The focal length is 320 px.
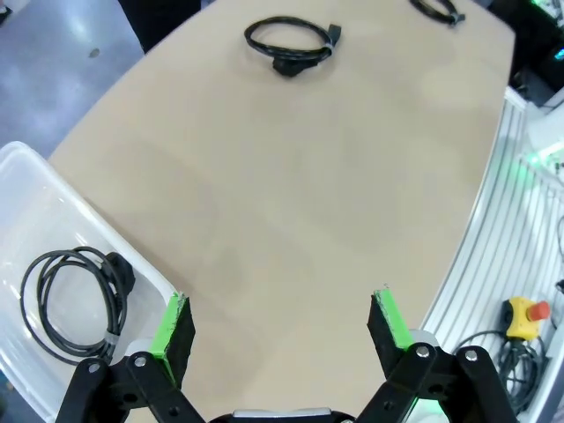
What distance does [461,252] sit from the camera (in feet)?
1.878

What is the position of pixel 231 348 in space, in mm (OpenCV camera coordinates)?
(-61, 160, 362)

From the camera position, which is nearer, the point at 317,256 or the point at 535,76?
the point at 317,256

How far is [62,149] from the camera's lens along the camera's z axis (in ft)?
1.375

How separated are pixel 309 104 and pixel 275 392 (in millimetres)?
406

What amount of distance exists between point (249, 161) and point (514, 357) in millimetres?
646

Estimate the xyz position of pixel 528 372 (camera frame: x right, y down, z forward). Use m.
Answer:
(0.547, 0.345, 0.493)

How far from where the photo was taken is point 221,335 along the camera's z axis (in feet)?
1.199

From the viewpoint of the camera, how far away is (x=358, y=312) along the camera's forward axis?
15.17 inches

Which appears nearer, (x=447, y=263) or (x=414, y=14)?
(x=447, y=263)

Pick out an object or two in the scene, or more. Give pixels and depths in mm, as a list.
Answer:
- coil [291, 40]: 506 mm
- bin [35, 203]: 382 mm

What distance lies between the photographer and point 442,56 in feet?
1.750

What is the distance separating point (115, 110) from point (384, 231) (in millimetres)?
448

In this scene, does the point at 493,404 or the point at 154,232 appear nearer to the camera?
the point at 493,404

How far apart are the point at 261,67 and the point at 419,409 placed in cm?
66.9

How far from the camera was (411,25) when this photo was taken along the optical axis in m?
0.553

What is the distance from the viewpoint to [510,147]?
2.168 feet

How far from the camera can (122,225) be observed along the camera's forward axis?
0.394 m
